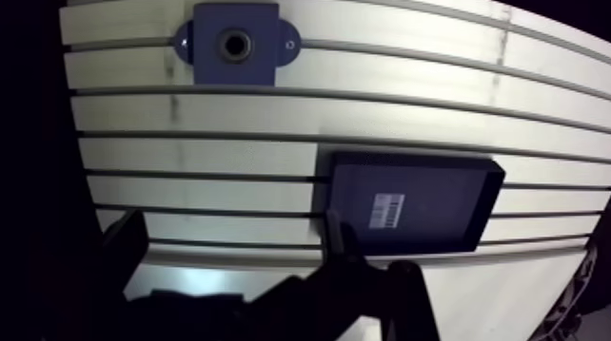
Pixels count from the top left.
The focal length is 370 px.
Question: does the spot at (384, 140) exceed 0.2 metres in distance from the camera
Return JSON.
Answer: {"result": true}

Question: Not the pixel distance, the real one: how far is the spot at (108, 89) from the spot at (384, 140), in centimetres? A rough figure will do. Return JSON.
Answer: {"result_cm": 31}

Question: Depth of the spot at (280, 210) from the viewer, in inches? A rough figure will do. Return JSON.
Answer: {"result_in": 17}

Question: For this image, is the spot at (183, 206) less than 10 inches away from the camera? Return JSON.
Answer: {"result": false}

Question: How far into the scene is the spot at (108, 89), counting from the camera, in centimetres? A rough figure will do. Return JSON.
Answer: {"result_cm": 34}

